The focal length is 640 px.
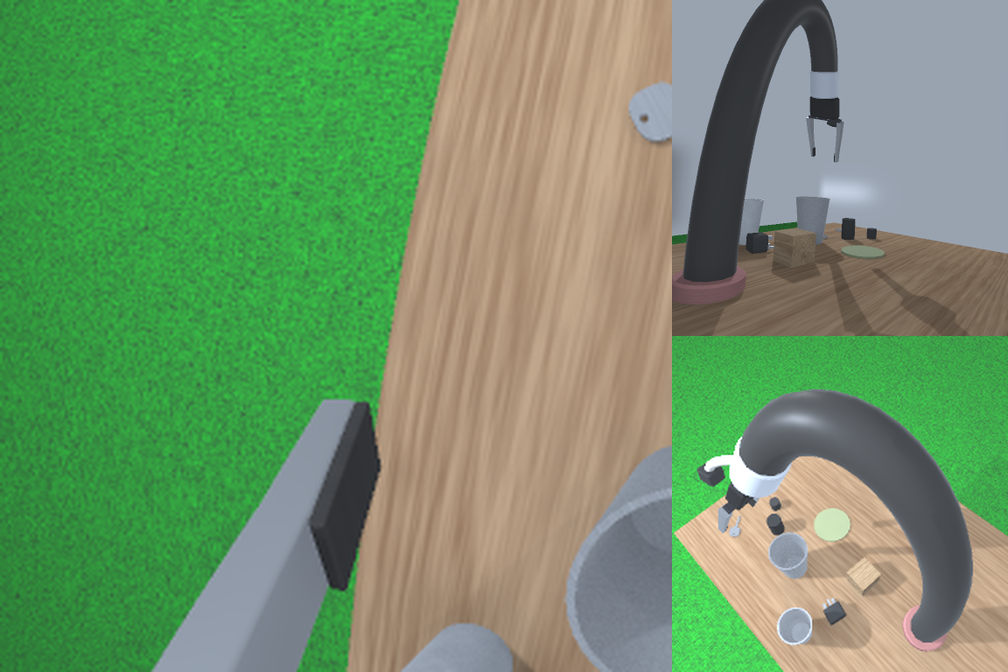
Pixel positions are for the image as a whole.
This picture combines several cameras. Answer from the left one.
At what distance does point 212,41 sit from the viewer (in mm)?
1534

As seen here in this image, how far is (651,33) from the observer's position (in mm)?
253

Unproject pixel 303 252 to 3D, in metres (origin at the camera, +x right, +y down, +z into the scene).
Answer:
(-0.074, -0.181, 1.421)

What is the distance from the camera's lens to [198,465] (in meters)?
1.620

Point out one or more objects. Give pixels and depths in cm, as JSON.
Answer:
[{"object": "key", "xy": [670, 106], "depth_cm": 24.9}]

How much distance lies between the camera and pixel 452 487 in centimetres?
31.7

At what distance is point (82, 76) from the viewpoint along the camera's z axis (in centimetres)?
179.0

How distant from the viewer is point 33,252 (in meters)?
1.918

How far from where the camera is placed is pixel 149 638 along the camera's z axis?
1.811m

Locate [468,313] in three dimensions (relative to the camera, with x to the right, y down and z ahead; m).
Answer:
(0.064, -0.010, 0.306)

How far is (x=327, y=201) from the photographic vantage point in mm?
1384
